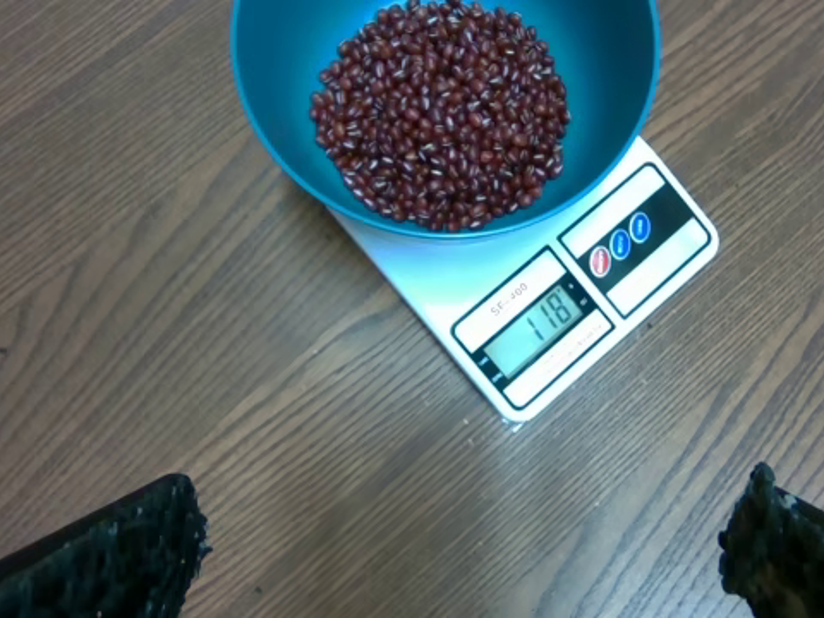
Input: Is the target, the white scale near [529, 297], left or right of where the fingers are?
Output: right
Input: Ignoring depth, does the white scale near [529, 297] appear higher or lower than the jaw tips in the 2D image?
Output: higher
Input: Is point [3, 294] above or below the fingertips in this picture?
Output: above
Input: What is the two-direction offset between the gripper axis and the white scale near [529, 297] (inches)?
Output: right 1.1, down 1.9
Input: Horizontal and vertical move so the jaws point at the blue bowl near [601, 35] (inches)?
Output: right 2.2, up 2.9
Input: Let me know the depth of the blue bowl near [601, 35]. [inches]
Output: 9.8
